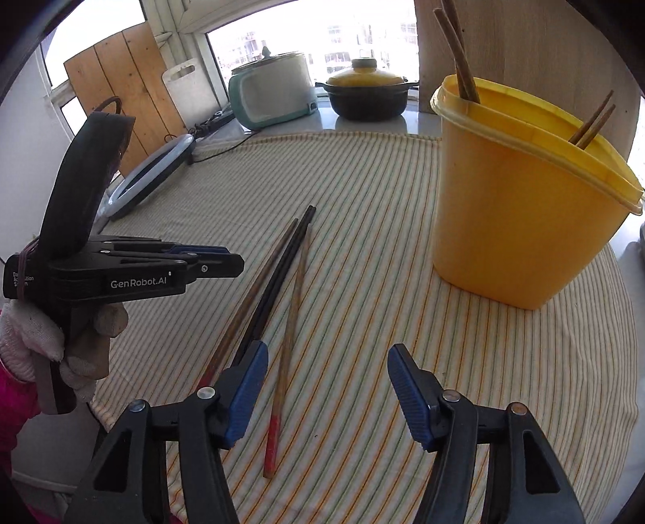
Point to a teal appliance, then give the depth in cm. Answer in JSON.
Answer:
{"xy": [270, 93], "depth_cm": 37.7}

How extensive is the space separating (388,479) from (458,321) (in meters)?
0.124

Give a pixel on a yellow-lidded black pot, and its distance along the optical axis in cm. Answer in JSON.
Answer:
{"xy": [367, 93], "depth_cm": 32.7}

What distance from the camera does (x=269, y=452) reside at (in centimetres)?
13.3

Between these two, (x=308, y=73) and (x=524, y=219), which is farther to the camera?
(x=308, y=73)

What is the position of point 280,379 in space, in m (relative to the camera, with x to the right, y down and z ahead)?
(-0.031, 0.070, 0.164)

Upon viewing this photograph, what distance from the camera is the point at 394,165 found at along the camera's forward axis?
11.16 inches

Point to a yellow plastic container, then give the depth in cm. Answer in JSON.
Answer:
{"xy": [520, 210], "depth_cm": 9.3}

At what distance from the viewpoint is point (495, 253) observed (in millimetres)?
129

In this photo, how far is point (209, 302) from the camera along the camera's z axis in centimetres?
21.4

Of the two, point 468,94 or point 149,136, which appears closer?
point 468,94

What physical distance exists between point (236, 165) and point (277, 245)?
21.4cm

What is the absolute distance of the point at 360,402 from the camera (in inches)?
5.86

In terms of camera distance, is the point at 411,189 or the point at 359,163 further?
the point at 359,163

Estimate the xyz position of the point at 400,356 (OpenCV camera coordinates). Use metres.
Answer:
(0.032, 0.032, 0.098)

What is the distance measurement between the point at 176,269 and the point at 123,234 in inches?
13.12

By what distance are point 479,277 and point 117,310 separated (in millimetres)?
253

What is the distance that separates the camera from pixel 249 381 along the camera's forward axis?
85 mm

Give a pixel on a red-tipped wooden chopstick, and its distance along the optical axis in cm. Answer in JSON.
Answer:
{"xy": [288, 346], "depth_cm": 17.6}

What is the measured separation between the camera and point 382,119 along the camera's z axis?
38.0cm

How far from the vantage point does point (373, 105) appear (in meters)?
0.350
